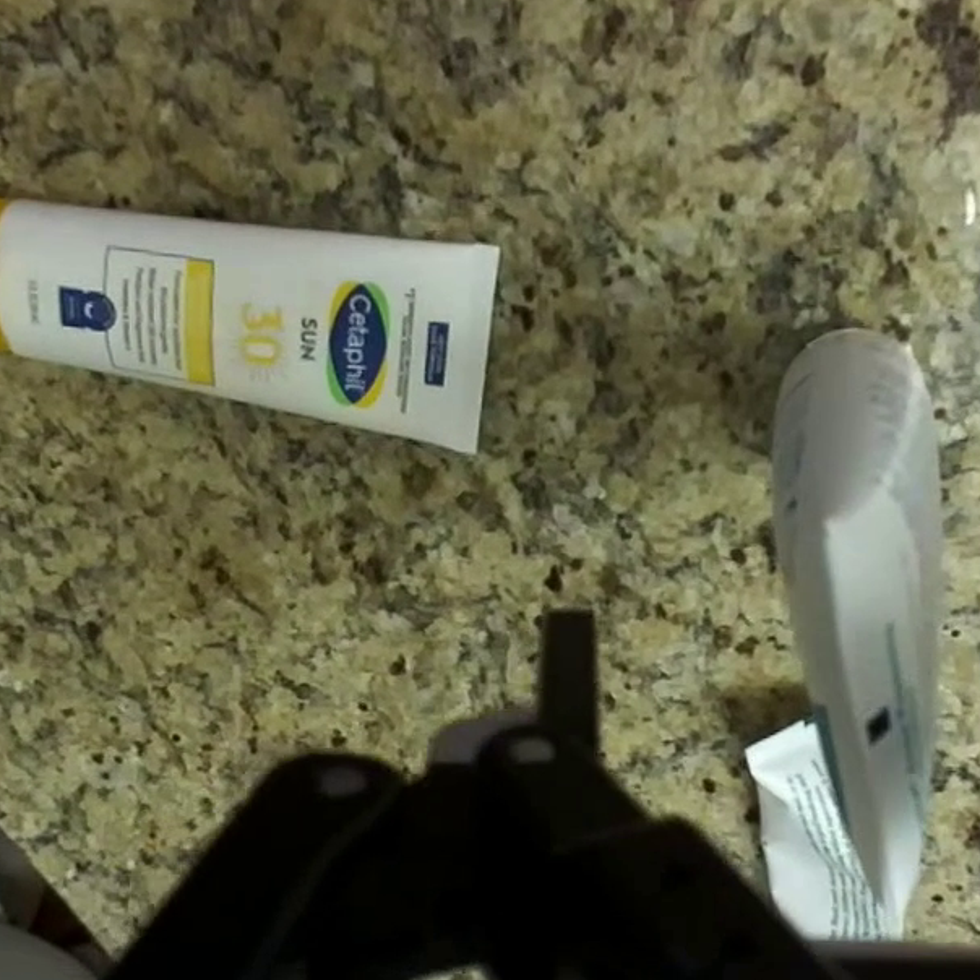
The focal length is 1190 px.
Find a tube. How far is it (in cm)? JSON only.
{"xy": [309, 323], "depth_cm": 33.0}
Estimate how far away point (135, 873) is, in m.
0.435
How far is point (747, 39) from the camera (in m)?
0.297
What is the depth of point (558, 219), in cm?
32.2
